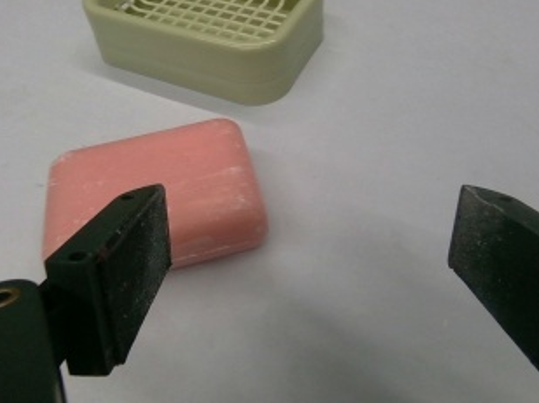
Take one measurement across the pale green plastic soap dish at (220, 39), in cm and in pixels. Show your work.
Actual size ≈ 12.4 cm
Opposite edges: (98, 44), (318, 44)
Apparent size = 318 - 98 = 220 px
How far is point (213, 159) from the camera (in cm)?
14.0
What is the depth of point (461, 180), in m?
0.17
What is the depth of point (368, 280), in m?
0.14
